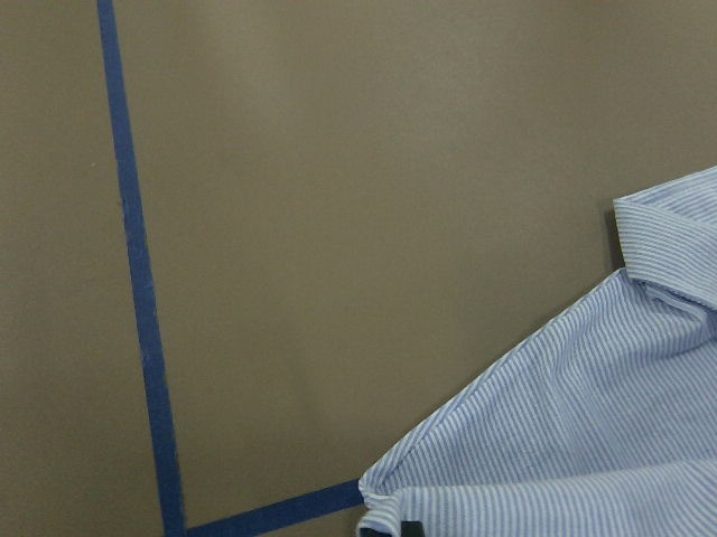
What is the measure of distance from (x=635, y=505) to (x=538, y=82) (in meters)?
0.218

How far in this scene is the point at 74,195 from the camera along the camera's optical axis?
267 millimetres

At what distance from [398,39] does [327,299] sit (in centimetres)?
16.3

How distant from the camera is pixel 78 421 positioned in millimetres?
226

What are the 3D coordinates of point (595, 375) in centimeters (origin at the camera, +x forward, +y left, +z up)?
(22.9, -10.4, -4.6)

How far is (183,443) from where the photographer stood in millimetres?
223

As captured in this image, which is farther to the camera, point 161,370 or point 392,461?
point 161,370

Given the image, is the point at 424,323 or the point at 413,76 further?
the point at 413,76

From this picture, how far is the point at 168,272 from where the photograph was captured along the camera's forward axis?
251mm

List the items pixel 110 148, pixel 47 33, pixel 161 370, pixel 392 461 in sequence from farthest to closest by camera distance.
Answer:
pixel 47 33, pixel 110 148, pixel 161 370, pixel 392 461

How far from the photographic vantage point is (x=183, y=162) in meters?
0.274

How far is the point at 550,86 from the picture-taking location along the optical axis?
11.50 inches

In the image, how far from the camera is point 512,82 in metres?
0.293

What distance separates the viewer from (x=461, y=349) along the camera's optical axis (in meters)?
0.238

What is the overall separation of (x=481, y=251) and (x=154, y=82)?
204 mm

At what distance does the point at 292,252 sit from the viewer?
0.838 ft

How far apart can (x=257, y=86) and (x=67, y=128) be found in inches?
4.12

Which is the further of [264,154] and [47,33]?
[47,33]

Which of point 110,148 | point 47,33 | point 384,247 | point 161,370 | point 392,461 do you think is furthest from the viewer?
point 47,33

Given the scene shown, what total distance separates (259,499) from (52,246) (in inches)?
6.25

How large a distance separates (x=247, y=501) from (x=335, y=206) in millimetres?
142

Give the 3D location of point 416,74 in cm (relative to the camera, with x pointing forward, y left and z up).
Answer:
(29.4, -3.2, 11.2)

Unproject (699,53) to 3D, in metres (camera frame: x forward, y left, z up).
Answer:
(0.302, -0.199, 0.128)
